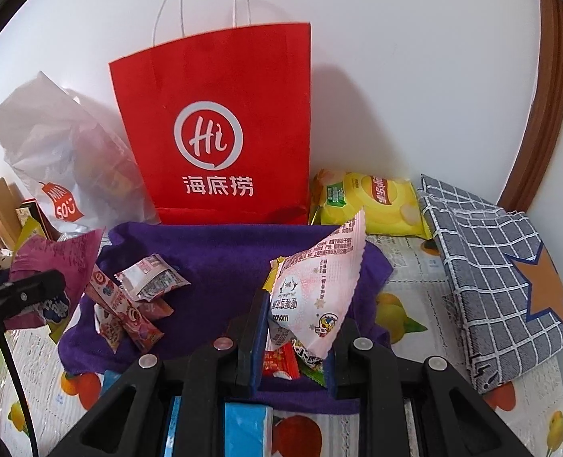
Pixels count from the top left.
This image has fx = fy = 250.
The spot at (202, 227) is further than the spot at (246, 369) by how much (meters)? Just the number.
0.254
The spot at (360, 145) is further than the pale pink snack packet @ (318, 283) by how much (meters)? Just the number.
0.287
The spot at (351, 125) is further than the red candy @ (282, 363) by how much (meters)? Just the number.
0.157
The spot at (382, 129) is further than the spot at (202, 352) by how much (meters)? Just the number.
0.282
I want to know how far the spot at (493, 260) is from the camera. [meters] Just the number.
0.271
